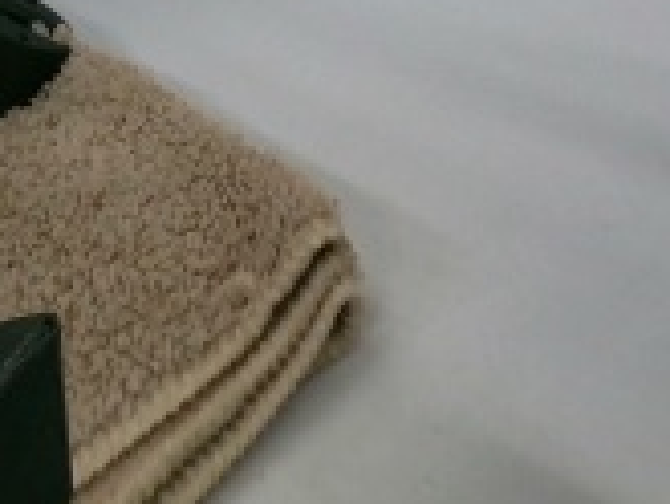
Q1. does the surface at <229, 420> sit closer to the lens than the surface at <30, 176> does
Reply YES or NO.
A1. YES

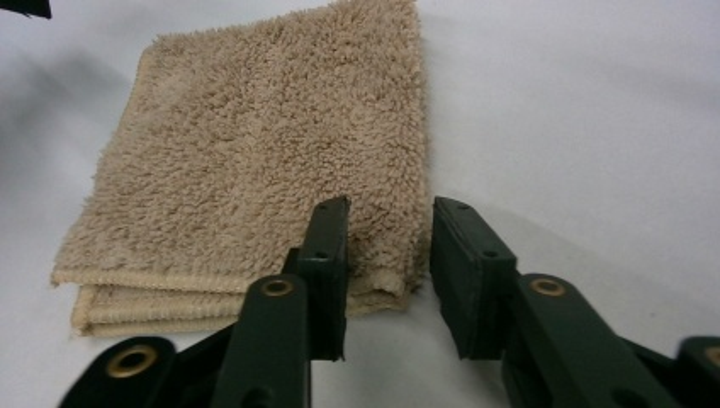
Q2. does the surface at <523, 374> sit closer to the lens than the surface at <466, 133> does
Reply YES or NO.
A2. YES

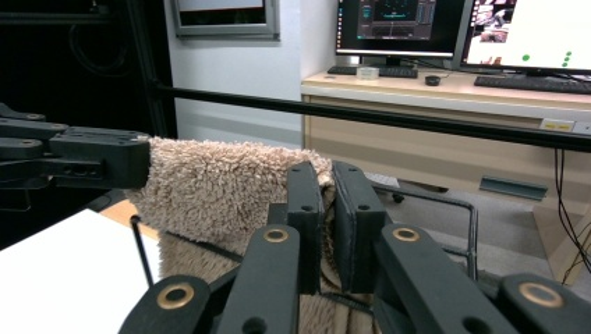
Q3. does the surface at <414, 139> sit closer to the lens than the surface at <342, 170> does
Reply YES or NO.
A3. NO

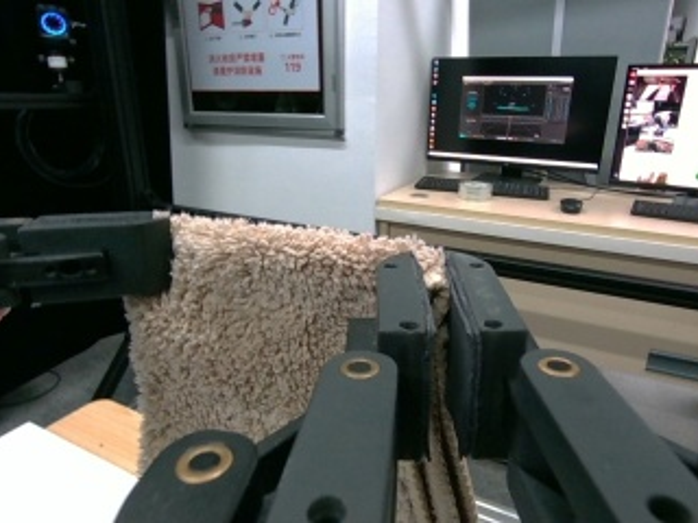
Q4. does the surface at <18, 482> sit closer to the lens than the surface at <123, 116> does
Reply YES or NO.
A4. YES

